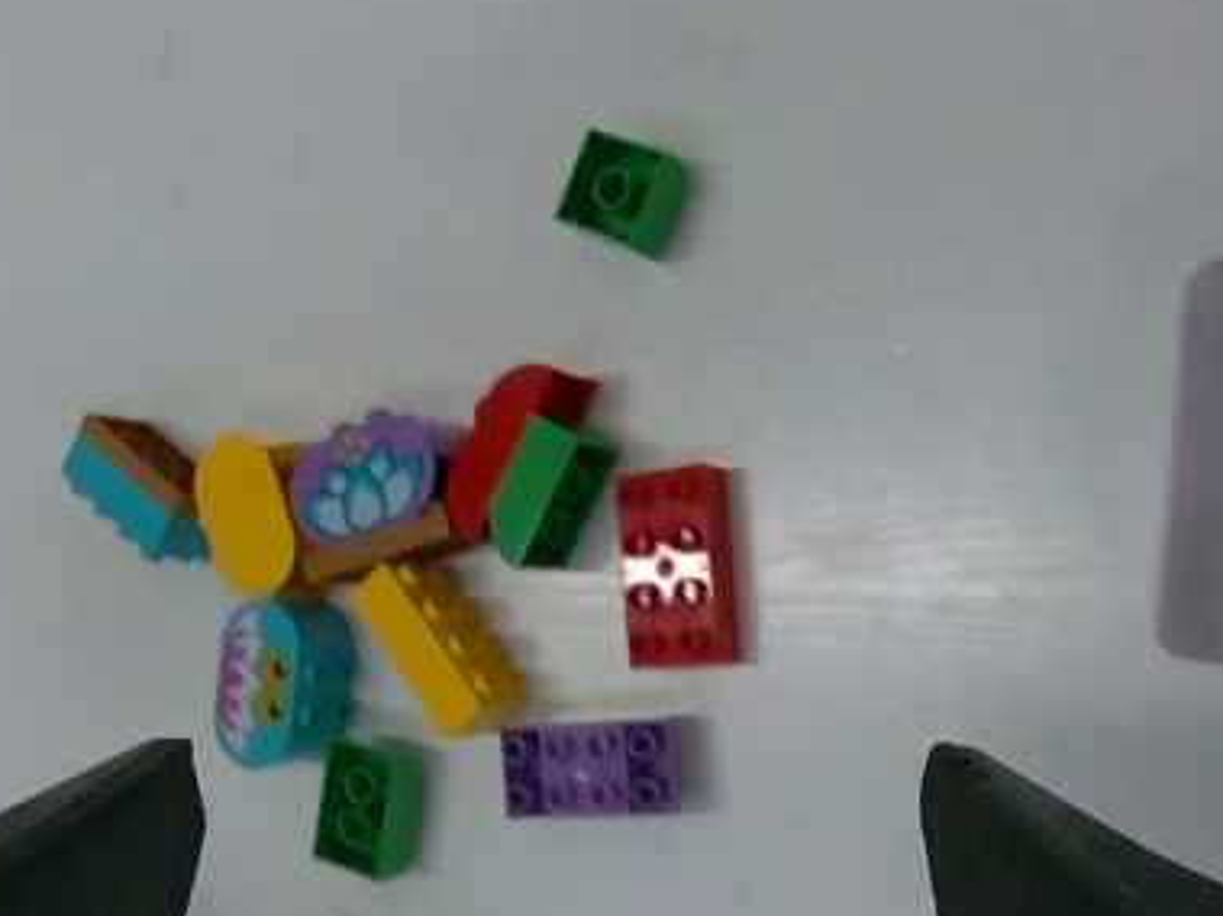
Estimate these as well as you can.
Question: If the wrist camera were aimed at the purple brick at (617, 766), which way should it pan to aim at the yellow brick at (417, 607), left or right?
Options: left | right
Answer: left

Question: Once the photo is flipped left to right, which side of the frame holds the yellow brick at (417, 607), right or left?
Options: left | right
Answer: right

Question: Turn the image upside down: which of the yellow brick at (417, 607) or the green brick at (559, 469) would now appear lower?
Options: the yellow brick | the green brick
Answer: the green brick

